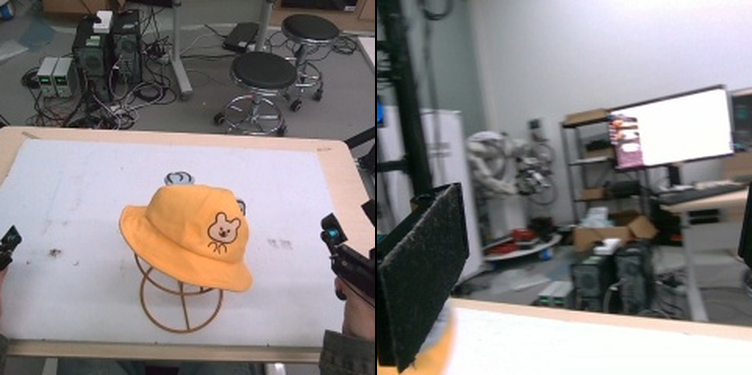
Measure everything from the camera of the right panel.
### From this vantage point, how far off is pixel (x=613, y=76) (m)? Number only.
3.45

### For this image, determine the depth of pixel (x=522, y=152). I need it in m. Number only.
3.75

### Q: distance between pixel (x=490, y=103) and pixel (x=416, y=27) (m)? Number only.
1.18

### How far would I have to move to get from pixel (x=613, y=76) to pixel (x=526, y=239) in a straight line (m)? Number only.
1.86

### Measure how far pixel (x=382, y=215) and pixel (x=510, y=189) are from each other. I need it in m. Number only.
1.27

